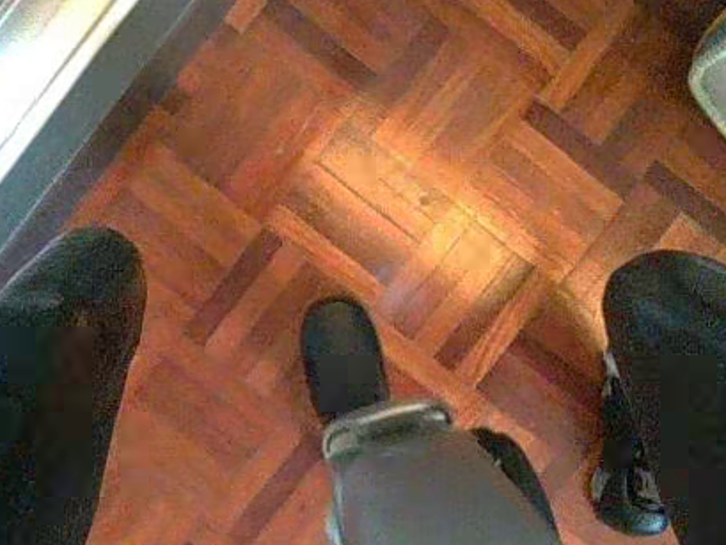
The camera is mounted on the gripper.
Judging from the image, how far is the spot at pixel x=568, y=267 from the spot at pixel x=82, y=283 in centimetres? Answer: About 62.6 centimetres.
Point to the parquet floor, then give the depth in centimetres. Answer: x=426, y=155, 65.4 centimetres
